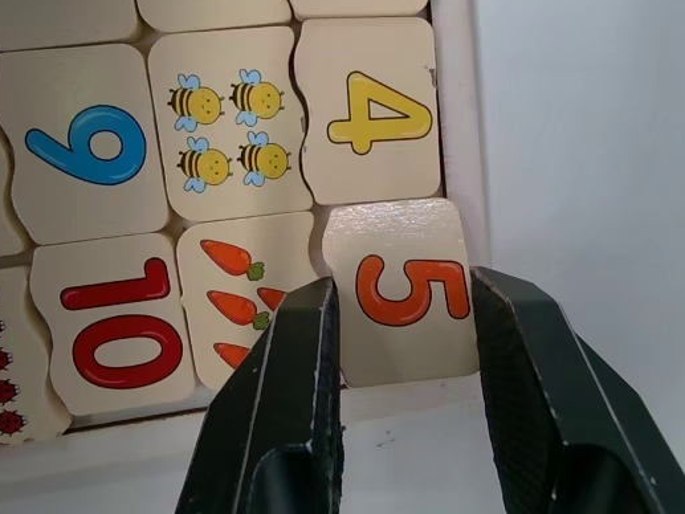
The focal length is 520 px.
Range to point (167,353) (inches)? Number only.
4.2

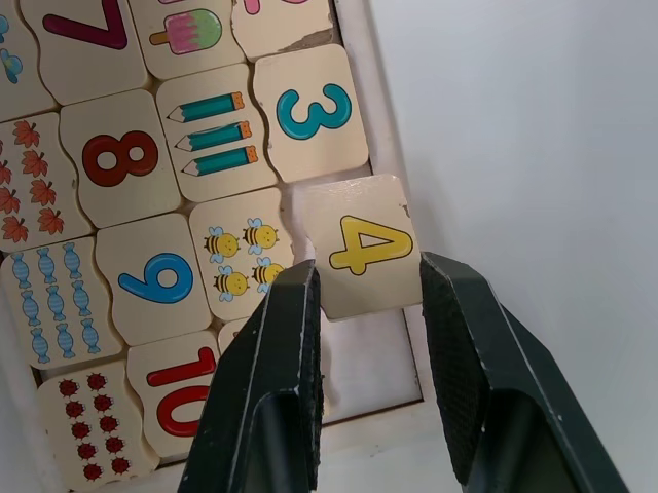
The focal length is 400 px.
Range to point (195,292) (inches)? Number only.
4.6

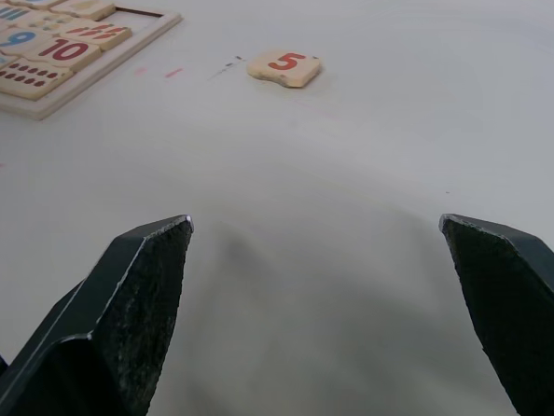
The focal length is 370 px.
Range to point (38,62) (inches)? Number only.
7.8

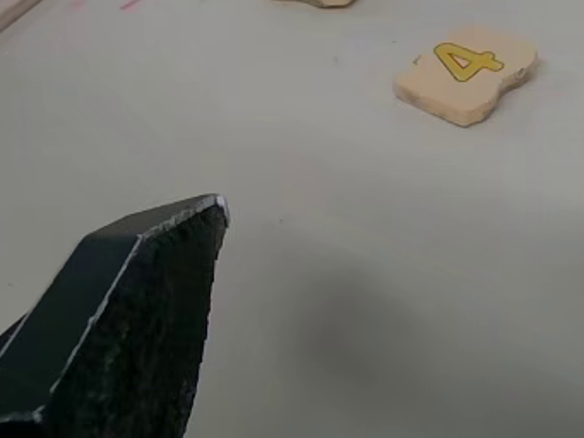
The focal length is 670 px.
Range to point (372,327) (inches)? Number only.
4.9

